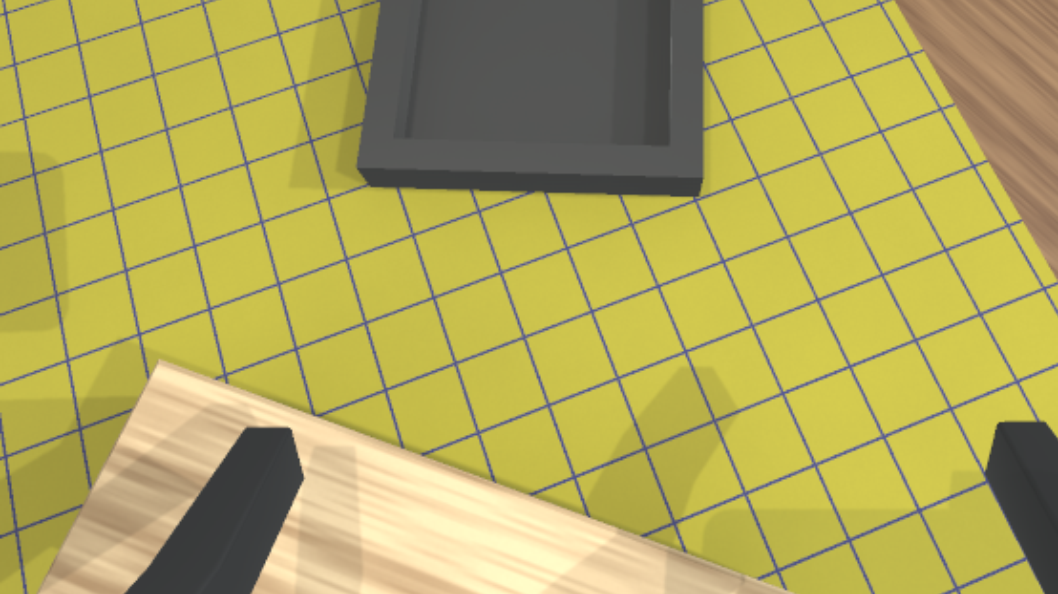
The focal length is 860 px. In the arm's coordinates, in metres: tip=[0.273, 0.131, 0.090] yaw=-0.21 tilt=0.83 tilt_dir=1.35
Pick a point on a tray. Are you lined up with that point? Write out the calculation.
Tray: pixel (543, 2)
Spot straight below the gripper: (635, 474)
Gap right in the image: about -0.021 m
Gap up in the image: about 0.107 m
Image right, in the arm's axes = (cos(yaw), sin(yaw)) = (cos(-0.21), sin(-0.21)) = (0.978, -0.208)
Image up, in the arm's axes = (-sin(yaw), cos(yaw)) = (0.208, 0.978)
Move = gap right * image right + gap up * image up = -0.021 * (0.978, -0.208) + 0.107 * (0.208, 0.978) = (0.002, 0.109) m
Goal = tip + move = (0.273, 0.131) + (0.002, 0.109) = (0.275, 0.240) m
Distance to move = sqrt(0.002^2 + 0.109^2) = 0.109 m
Lined up (within 0.02 m)? 0.109 >= 0.02, so no
